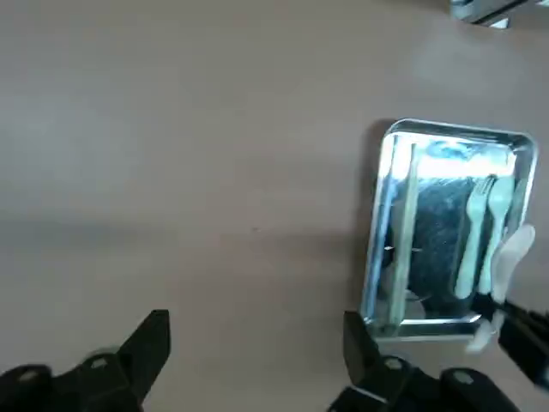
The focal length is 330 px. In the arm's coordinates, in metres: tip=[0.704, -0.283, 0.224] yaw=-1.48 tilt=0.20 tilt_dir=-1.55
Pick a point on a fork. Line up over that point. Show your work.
Fork: pixel (475, 209)
Where the gripper would land: (233, 229)
Error right in the image ~ 0.307 m
Error up in the image ~ 0.012 m
Image right, in the arm's axes = (cos(yaw), sin(yaw)) = (cos(-1.48), sin(-1.48)) = (0.091, -0.996)
Image up, in the arm's axes = (-sin(yaw), cos(yaw)) = (0.996, 0.091)
Move = error right * image right + error up * image up = 0.307 * (0.091, -0.996) + 0.012 * (0.996, 0.091) = (0.040, -0.305) m
Target = tip + move = (0.704, -0.283) + (0.040, -0.305) = (0.744, -0.588) m
Distance to move = sqrt(0.040**2 + (-0.305)**2) = 0.308 m
Already lined up (within 0.02 m)? 0.308 >= 0.02, so no
